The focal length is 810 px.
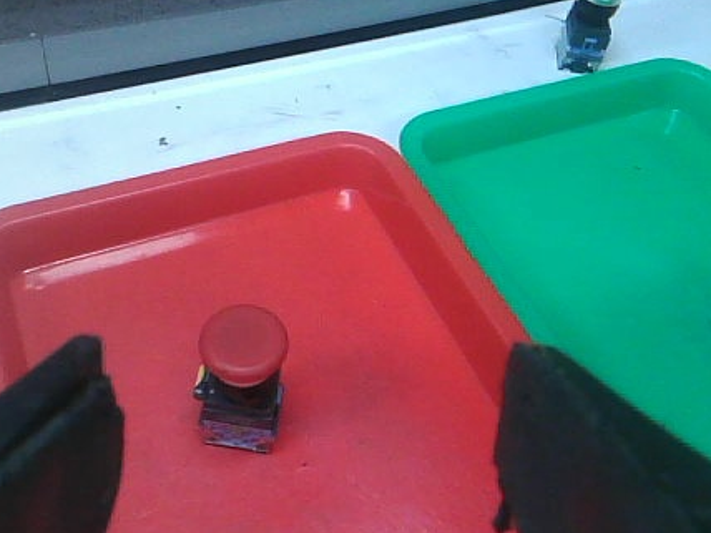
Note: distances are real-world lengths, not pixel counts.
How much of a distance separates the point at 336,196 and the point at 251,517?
211 millimetres

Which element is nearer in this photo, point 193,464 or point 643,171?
point 193,464

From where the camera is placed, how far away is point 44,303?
440 millimetres

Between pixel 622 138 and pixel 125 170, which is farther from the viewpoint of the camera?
pixel 622 138

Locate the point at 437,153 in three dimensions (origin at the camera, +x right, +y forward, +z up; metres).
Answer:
(0.055, 0.540, 0.075)

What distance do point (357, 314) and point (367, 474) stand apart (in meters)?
0.093

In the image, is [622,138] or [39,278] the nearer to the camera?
[39,278]

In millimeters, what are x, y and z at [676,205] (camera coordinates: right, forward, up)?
(211, 547, 41)

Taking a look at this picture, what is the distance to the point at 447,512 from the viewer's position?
0.395 m

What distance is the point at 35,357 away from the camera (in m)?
0.418

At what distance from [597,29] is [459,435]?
345 millimetres

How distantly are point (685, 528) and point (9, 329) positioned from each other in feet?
1.298

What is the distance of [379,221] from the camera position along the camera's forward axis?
503 mm

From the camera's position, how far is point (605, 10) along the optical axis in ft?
1.944

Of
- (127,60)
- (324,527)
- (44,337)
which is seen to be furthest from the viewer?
(127,60)

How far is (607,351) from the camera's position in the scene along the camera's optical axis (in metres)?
0.466

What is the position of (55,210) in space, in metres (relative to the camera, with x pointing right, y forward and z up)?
(-0.165, 0.443, 0.031)

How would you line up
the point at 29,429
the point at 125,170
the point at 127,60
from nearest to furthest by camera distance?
the point at 29,429, the point at 125,170, the point at 127,60

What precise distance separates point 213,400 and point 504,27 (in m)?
0.429

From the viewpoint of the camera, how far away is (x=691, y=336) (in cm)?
48.0

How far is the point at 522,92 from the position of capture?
560 mm

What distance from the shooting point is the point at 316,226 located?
498 mm

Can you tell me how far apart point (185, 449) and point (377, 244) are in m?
0.169
